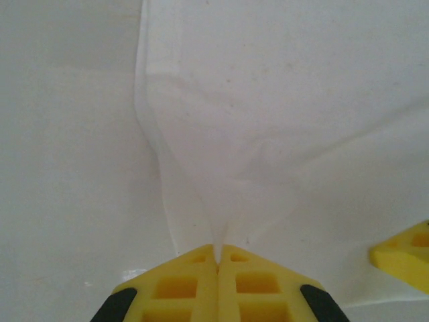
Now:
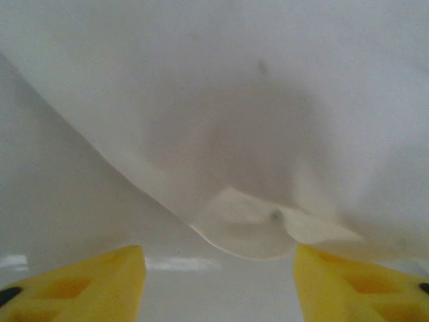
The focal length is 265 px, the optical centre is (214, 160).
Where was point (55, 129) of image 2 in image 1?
[156, 160]
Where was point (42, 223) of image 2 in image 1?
[157, 212]
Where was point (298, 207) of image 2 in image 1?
[323, 186]
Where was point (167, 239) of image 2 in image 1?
[228, 217]
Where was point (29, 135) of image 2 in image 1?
[145, 166]
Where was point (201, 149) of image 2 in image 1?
[238, 157]
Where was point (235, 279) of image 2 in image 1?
[283, 244]
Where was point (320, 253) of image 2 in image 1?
on the gripper
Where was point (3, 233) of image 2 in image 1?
[140, 218]
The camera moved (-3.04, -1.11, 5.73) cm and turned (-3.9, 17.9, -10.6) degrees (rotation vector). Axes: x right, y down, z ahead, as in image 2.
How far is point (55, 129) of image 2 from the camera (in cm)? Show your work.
In image 1: (156, 160)
Lens distortion: small
Corrected for the turn = (156, 160) rotated by (3.9, -17.9, 10.6) degrees = (63, 120)
Shift in y = 120 - 129 = -9 px, too small to triangulate
Estimated depth ~ 8.3 cm
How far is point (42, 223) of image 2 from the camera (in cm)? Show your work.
In image 1: (157, 212)
Lens distortion: small
Corrected for the turn = (157, 212) rotated by (3.9, -17.9, 10.6) degrees = (54, 178)
Shift in y = 178 - 223 = -45 px
Pixels from centre = 178 - 160 = 18 px
Depth = (focal length * move down - pixels from centre * move ahead) / shift = (265 * (-1.11) - 18 * 5.73) / (-45) = (-294.15 - 103.14) / (-45) = -397.29 / (-45) = 8.8 cm
